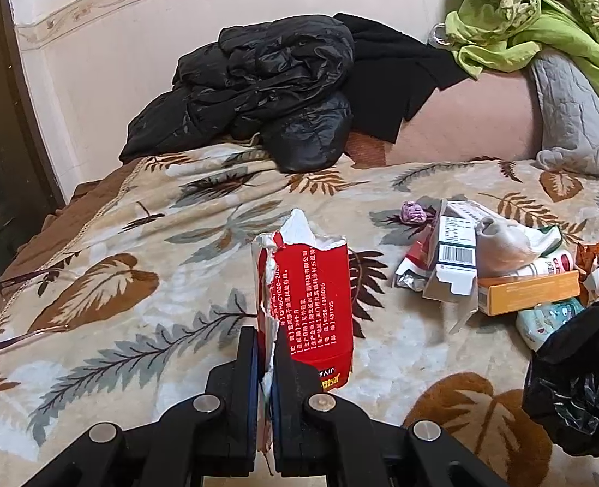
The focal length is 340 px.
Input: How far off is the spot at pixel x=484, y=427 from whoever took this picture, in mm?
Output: 172 millimeters, roughly.
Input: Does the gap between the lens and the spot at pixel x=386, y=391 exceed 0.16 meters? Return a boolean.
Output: True
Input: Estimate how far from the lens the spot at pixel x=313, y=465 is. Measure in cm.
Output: That's 6.6 centimeters.
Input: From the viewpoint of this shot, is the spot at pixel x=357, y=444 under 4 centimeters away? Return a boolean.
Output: False
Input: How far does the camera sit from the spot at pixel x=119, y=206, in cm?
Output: Looks like 51.2 centimeters.
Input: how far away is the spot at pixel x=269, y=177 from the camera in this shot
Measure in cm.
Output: Close to 55.7 centimeters.
